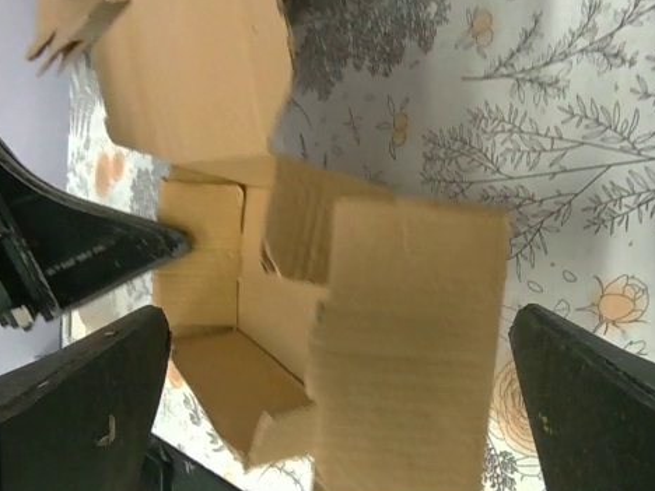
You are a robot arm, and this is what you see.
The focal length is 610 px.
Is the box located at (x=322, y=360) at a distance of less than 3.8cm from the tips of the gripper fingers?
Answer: Yes
